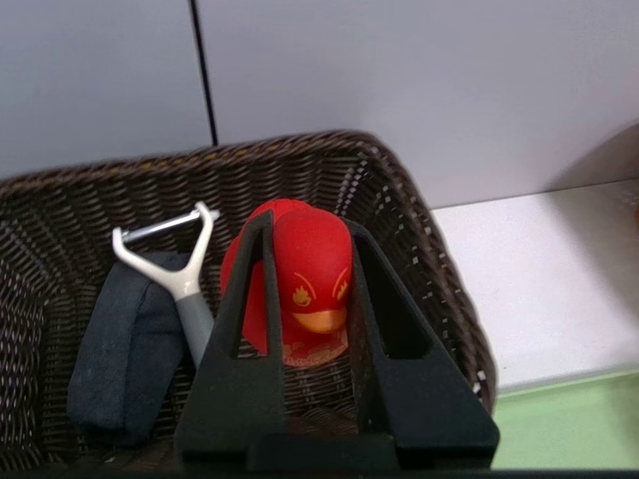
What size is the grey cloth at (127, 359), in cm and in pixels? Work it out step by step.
Actual span ~ 9.8 cm
Opposite edges: (97, 442), (156, 284)
Apparent span = sqrt((156 - 97)**2 + (442 - 284)**2) = 169 px
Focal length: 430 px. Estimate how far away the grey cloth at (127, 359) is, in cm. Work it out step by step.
Depth = focal length * actual span / apparent span = 430 * 9.8 / 169 = 24.9 cm
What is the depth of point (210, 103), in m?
0.26
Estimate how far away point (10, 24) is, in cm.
20.1
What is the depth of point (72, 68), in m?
0.23
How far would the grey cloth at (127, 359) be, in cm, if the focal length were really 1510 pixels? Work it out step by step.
Depth = focal length * actual span / apparent span = 1510 * 9.8 / 169 = 87.6 cm
